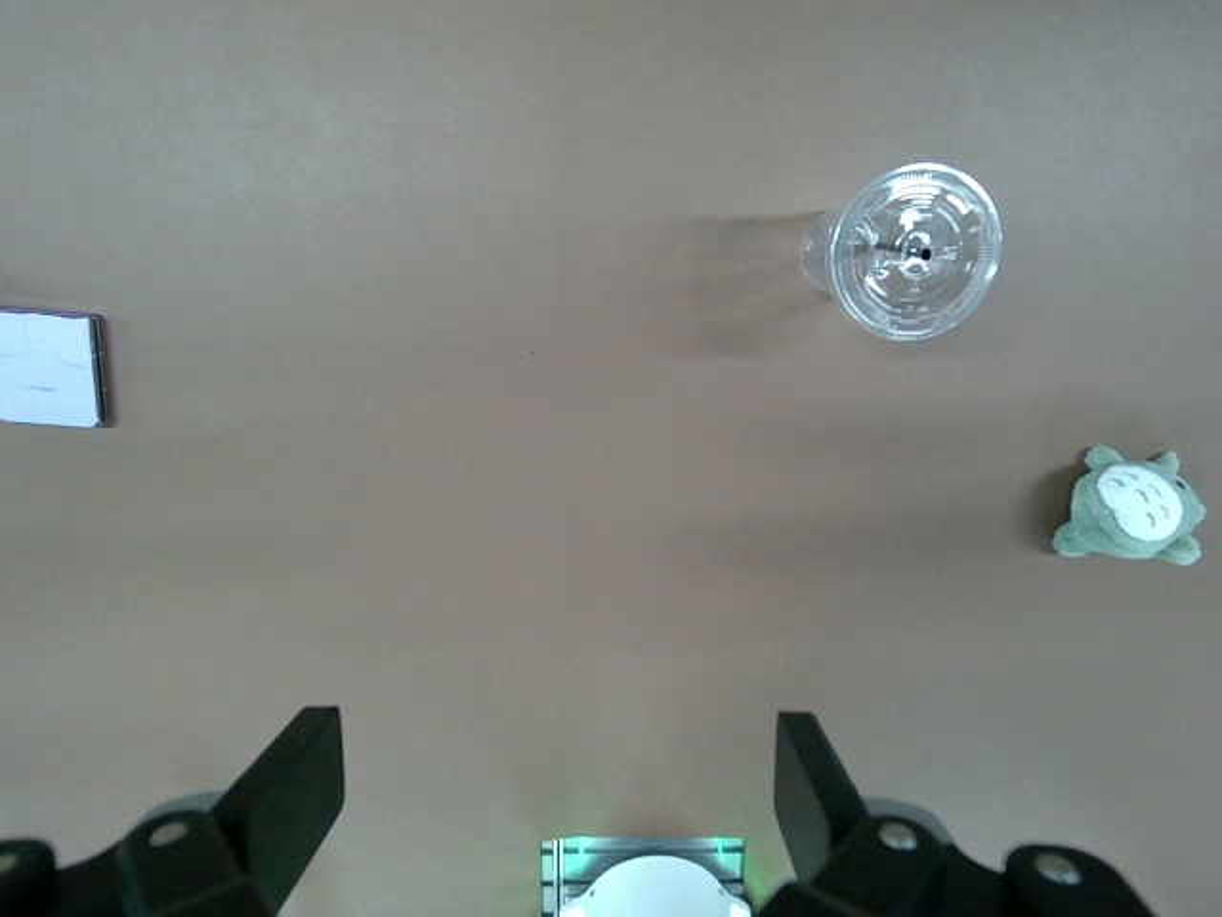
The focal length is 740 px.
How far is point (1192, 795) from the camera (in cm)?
70.9
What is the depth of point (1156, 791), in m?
0.707
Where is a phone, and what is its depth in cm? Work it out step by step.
Pixel: (52, 367)
Edge pixels: (56, 312), (56, 426)
Apparent span = 426 - 312 = 114 px
Actual span ≈ 8.7 cm
Depth = focal length · actual span / apparent span = 740 · 8.7 / 114 = 56.5 cm
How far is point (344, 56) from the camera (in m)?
0.512
